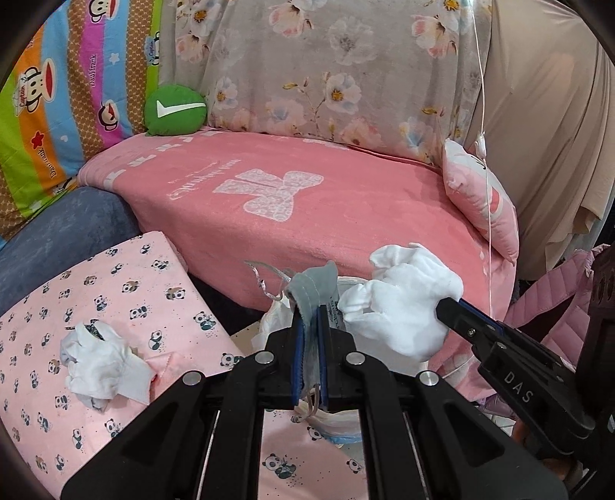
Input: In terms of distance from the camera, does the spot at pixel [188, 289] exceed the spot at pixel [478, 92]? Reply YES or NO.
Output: NO
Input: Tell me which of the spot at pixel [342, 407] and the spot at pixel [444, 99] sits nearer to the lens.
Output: The spot at pixel [342, 407]
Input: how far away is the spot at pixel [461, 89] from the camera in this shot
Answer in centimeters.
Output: 58.3 centimeters
